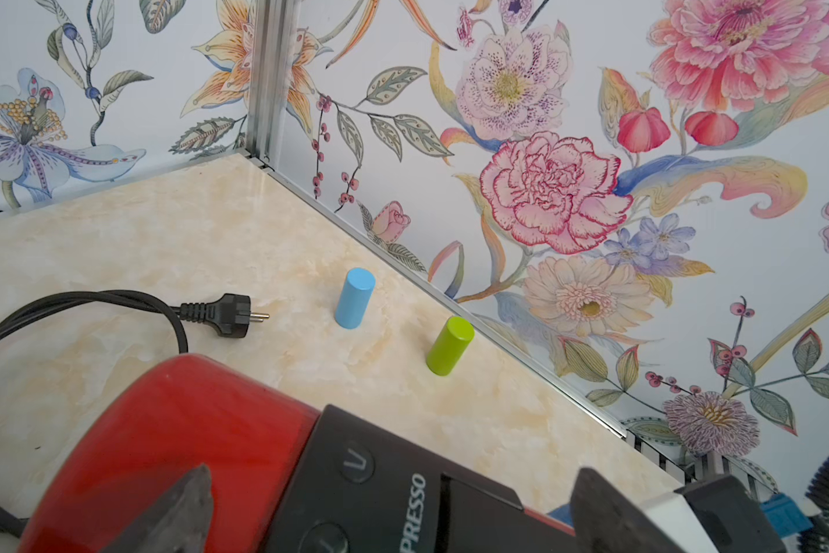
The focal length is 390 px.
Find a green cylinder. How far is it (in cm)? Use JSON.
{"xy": [455, 336], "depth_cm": 38.1}
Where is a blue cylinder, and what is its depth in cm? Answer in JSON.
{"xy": [358, 288], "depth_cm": 37.9}
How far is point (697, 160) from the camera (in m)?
0.37
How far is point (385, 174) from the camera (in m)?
0.55
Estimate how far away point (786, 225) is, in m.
0.35
